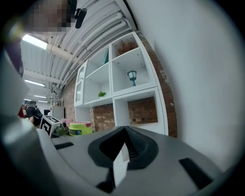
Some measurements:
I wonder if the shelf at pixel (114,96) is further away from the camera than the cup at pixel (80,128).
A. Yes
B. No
A.

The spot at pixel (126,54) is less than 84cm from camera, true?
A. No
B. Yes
B.

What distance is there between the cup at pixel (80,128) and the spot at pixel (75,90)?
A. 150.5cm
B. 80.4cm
B.

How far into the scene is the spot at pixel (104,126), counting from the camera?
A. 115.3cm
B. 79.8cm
B.

